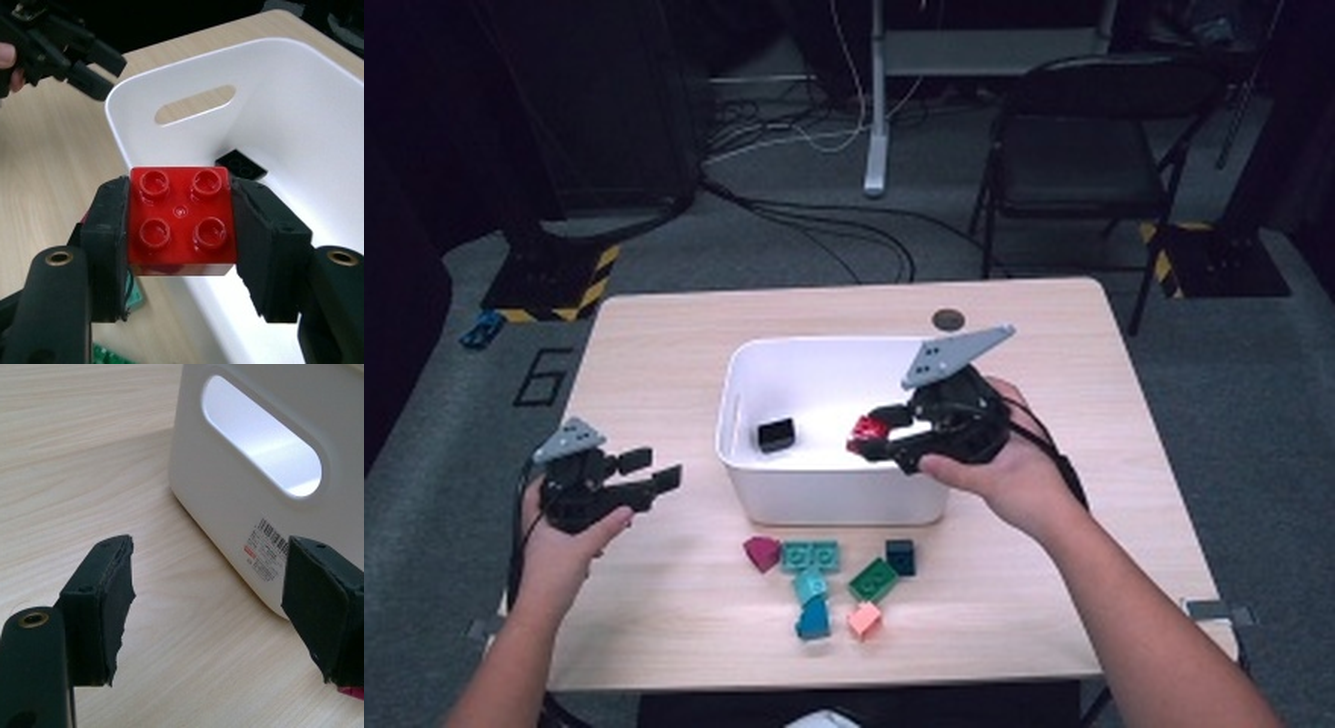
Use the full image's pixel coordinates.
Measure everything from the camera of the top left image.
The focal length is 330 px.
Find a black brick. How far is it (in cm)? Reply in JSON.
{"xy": [238, 164], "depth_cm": 35.2}
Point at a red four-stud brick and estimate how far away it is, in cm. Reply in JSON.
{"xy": [179, 220], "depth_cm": 10.5}
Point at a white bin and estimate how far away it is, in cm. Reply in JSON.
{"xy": [316, 136], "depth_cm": 29.4}
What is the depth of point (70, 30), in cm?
32.7
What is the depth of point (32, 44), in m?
0.283
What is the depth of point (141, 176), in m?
0.113
